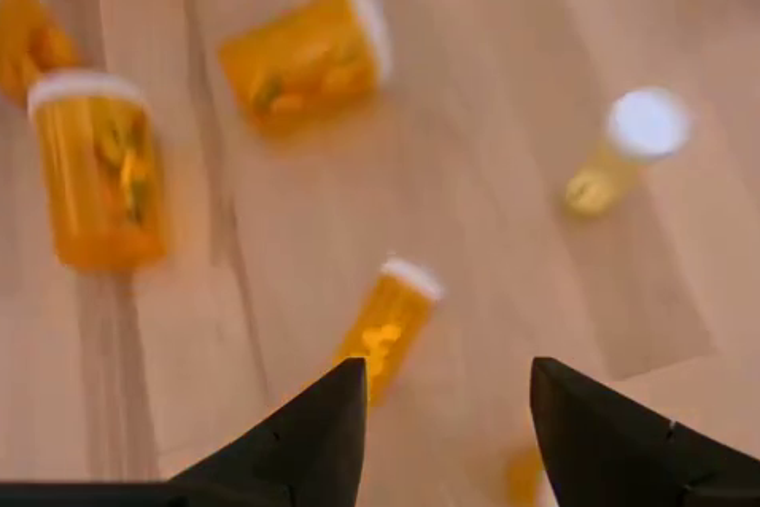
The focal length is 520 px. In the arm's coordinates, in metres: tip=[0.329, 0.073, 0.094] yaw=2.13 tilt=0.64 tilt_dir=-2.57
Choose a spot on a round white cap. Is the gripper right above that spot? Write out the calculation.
Round white cap: pixel (647, 119)
Spot straight below the gripper: (426, 405)
Offset right in the image ≈ 0.075 m
Offset up in the image ≈ 0.093 m
Image right, in the arm's axes = (cos(yaw), sin(yaw)) = (cos(2.13), sin(2.13)) = (-0.531, 0.848)
Image up, in the arm's axes = (-sin(yaw), cos(yaw)) = (-0.848, -0.531)
Move = offset right × image right + offset up × image up = 0.075 × (-0.531, 0.848) + 0.093 × (-0.848, -0.531) = (-0.119, 0.014) m
Target = tip + move = (0.329, 0.073) + (-0.119, 0.014) = (0.210, 0.087) m
Length of the move = √((-0.119)² + 0.014²) = 0.120 m
Lined up (within 0.02 m)? 0.120 ≥ 0.02, so no
